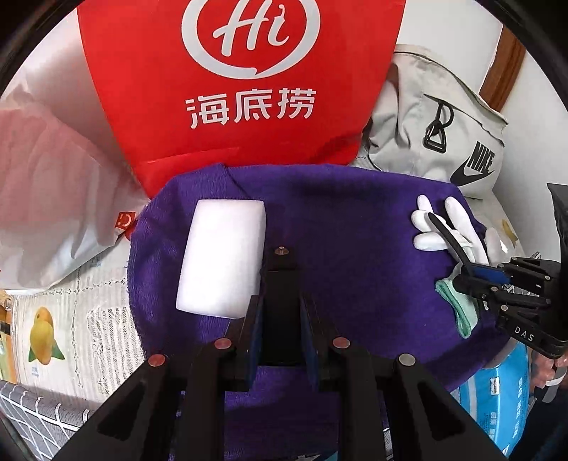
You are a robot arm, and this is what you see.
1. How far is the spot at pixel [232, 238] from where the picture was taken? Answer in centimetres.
The spot at pixel [232, 238] lies at roughly 13.8 centimetres from the camera.
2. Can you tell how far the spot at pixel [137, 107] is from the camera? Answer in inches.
In this image, the depth of the spot at pixel [137, 107] is roughly 4.2 inches.
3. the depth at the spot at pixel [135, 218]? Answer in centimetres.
The distance between the lens and the spot at pixel [135, 218] is 18.0 centimetres.
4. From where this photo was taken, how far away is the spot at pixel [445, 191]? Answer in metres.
The estimated depth of the spot at pixel [445, 191] from the camera is 0.206 metres.
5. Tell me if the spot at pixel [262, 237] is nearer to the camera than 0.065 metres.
no
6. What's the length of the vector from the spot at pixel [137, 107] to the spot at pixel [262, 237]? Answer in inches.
Taking depth into account, the spot at pixel [137, 107] and the spot at pixel [262, 237] are 5.3 inches apart.
